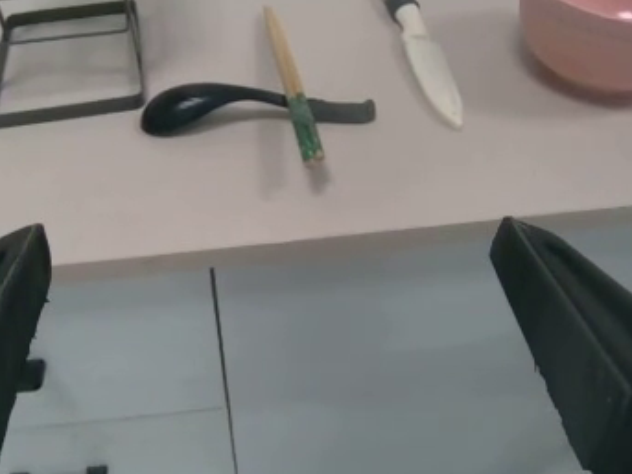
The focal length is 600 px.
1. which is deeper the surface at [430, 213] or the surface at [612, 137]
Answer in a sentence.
Of the pair the surface at [430, 213] and the surface at [612, 137], the one farther out is the surface at [612, 137].
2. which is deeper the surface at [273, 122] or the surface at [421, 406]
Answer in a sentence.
Of the pair the surface at [273, 122] and the surface at [421, 406], the one farther out is the surface at [421, 406].
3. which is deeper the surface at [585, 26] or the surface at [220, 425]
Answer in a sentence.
Of the pair the surface at [585, 26] and the surface at [220, 425], the one farther out is the surface at [220, 425].
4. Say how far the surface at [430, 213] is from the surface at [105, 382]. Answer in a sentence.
The direct distance between the surface at [430, 213] and the surface at [105, 382] works out to 29.0 cm.
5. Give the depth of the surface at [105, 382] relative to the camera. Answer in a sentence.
Relative to the camera, the surface at [105, 382] sits at a depth of 47.5 cm.
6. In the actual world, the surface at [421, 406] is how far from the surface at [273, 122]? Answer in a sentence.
A string stretched from the surface at [421, 406] to the surface at [273, 122] would measure 34.0 cm.
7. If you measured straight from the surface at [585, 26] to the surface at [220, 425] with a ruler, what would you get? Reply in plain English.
Straight-line distance, the surface at [585, 26] to the surface at [220, 425]: 44.0 cm.
